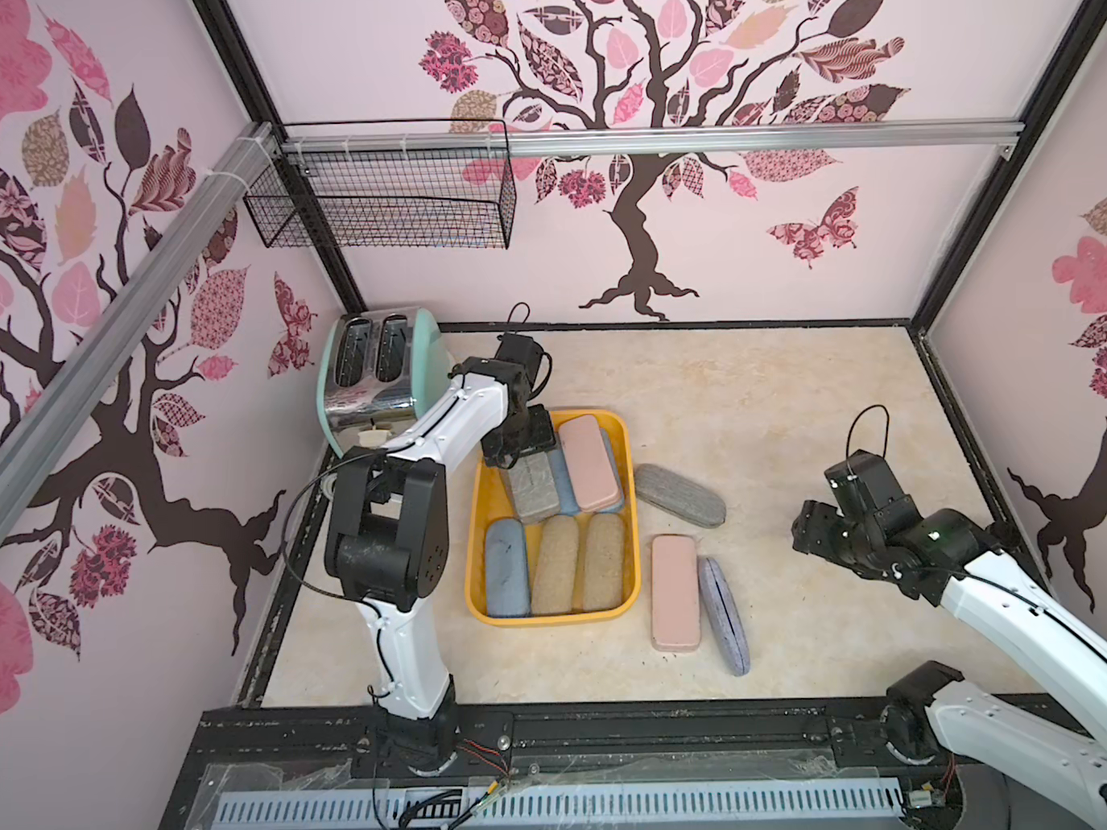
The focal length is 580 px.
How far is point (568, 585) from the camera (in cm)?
85.1
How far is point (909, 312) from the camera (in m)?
1.271
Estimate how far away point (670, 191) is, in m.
1.056
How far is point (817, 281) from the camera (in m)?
1.210
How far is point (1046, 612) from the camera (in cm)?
48.8
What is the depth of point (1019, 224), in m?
1.003
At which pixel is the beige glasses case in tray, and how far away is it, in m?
(601, 563), 0.868 m
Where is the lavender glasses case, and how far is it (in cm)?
(720, 602), 81.2 cm
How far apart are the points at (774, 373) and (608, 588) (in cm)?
55.1
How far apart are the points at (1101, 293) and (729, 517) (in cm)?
62.4
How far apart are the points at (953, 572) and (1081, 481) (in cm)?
50.4
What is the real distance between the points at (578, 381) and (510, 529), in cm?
33.6
